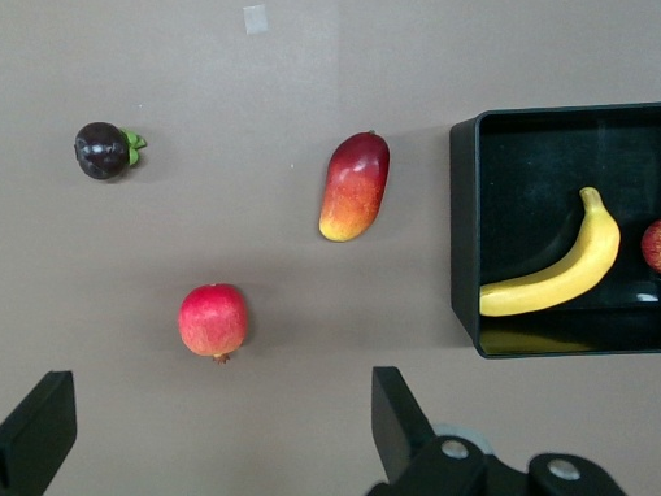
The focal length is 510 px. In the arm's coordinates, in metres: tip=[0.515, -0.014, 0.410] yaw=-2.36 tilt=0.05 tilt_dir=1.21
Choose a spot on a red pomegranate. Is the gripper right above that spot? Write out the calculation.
Red pomegranate: at (213, 321)
Going straight down, the gripper lands at: (268, 203)
Gap right in the picture ~ -0.058 m
Gap up in the picture ~ -0.116 m
Picture right, in the arm's axes = (cos(yaw), sin(yaw)) = (cos(-2.36), sin(-2.36)) = (-0.710, -0.704)
Picture up, in the arm's axes = (-sin(yaw), cos(yaw)) = (0.704, -0.710)
Move = gap right * picture right + gap up * picture up = -0.058 * (-0.710, -0.704) + (-0.116) * (0.704, -0.710) = (-0.040, 0.123) m
Goal = tip + move = (0.515, -0.014) + (-0.040, 0.123) = (0.475, 0.109) m
Length of the move = sqrt((-0.040)**2 + 0.123**2) = 0.129 m
Lined up (within 0.02 m)? 0.129 >= 0.02, so no
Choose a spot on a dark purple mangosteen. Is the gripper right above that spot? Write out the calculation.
Dark purple mangosteen: at (103, 149)
Going straight down, the gripper lands at: (268, 203)
Gap right in the picture ~ -0.168 m
Gap up in the picture ~ 0.067 m
Picture right, in the arm's axes = (cos(yaw), sin(yaw)) = (cos(-2.36), sin(-2.36)) = (-0.710, -0.704)
Picture up, in the arm's axes = (-sin(yaw), cos(yaw)) = (0.704, -0.710)
Move = gap right * picture right + gap up * picture up = -0.168 * (-0.710, -0.704) + 0.067 * (0.704, -0.710) = (0.166, 0.071) m
Goal = tip + move = (0.515, -0.014) + (0.166, 0.071) = (0.681, 0.057) m
Length of the move = sqrt(0.166**2 + 0.071**2) = 0.181 m
Lined up (within 0.02 m)? 0.181 >= 0.02, so no
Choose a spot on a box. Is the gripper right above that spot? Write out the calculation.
Box: at (464, 236)
Going straight down, the gripper lands at: (268, 203)
Gap right in the picture ~ 0.207 m
Gap up in the picture ~ -0.033 m
Picture right, in the arm's axes = (cos(yaw), sin(yaw)) = (cos(-2.36), sin(-2.36)) = (-0.710, -0.704)
Picture up, in the arm's axes = (-sin(yaw), cos(yaw)) = (0.704, -0.710)
Move = gap right * picture right + gap up * picture up = 0.207 * (-0.710, -0.704) + (-0.033) * (0.704, -0.710) = (-0.170, -0.122) m
Goal = tip + move = (0.515, -0.014) + (-0.170, -0.122) = (0.345, -0.136) m
Length of the move = sqrt((-0.170)**2 + (-0.122)**2) = 0.209 m
Lined up (within 0.02 m)? 0.209 >= 0.02, so no
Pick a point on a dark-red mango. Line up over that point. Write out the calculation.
Dark-red mango: at (355, 187)
Going straight down, the gripper lands at: (268, 203)
Gap right in the picture ~ 0.092 m
Gap up in the picture ~ 0.022 m
Picture right, in the arm's axes = (cos(yaw), sin(yaw)) = (cos(-2.36), sin(-2.36)) = (-0.710, -0.704)
Picture up, in the arm's axes = (-sin(yaw), cos(yaw)) = (0.704, -0.710)
Move = gap right * picture right + gap up * picture up = 0.092 * (-0.710, -0.704) + 0.022 * (0.704, -0.710) = (-0.050, -0.080) m
Goal = tip + move = (0.515, -0.014) + (-0.050, -0.080) = (0.465, -0.094) m
Length of the move = sqrt((-0.050)**2 + (-0.080)**2) = 0.094 m
Lined up already (within 0.02 m)? 0.094 >= 0.02, so no
